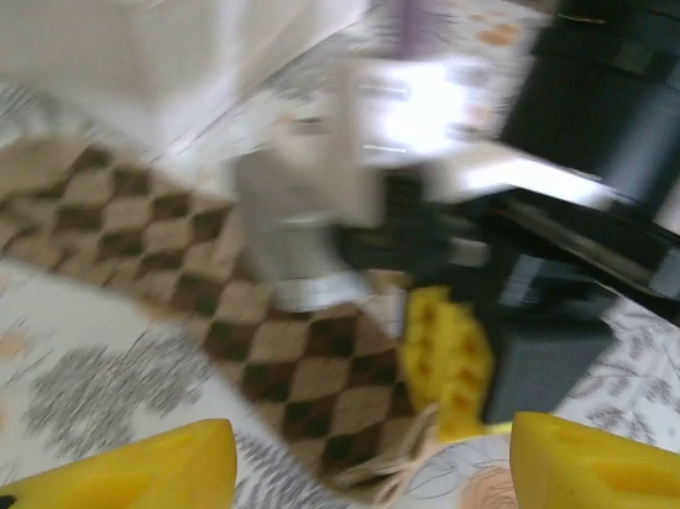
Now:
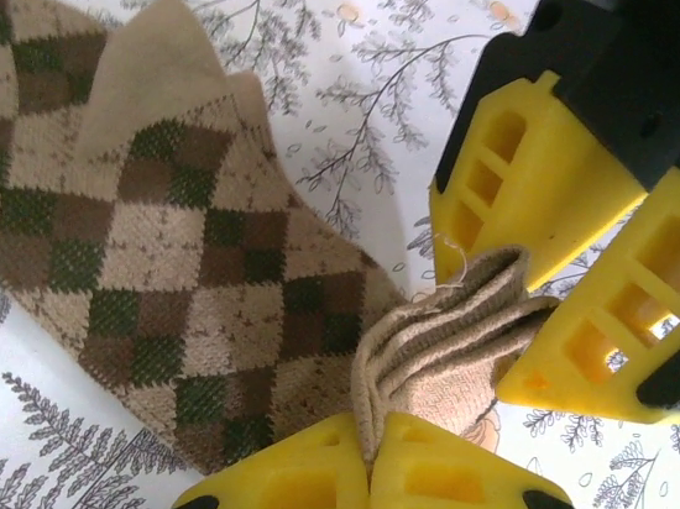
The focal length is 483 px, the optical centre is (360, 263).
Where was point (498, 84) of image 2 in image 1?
moved
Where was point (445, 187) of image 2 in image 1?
moved
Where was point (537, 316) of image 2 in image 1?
moved
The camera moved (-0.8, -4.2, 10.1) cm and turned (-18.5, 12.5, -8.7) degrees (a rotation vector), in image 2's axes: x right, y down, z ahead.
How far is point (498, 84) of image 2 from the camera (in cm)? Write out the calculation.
Same point in image 1: it moved, so can't triangulate
Depth ~ 10.4 cm
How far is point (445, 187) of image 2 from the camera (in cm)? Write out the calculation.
Same point in image 1: it moved, so can't triangulate
Depth ~ 11.9 cm
